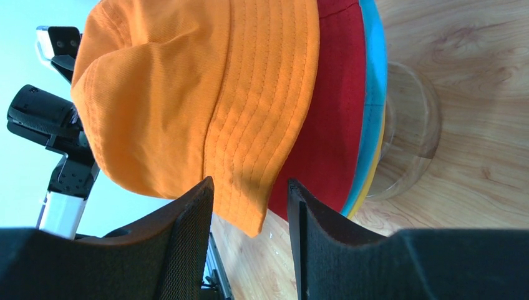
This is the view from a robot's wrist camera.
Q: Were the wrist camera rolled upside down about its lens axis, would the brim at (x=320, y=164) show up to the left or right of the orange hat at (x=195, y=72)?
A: left
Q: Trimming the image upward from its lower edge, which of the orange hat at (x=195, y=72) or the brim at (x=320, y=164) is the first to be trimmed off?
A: the brim
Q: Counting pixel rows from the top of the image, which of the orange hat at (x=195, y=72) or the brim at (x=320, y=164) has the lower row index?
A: the orange hat
